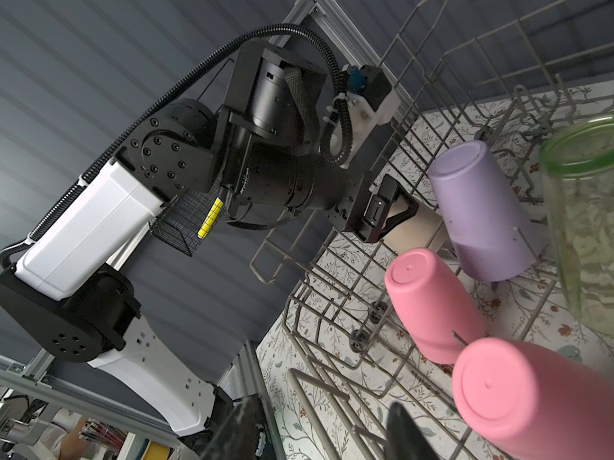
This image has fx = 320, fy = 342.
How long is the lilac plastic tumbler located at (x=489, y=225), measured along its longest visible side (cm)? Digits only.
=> 14.0
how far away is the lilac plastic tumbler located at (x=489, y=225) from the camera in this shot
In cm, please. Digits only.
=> 31.2
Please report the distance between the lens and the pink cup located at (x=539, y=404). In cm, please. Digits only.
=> 18.1
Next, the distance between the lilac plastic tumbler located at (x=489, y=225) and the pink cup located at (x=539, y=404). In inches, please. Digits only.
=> 6.7
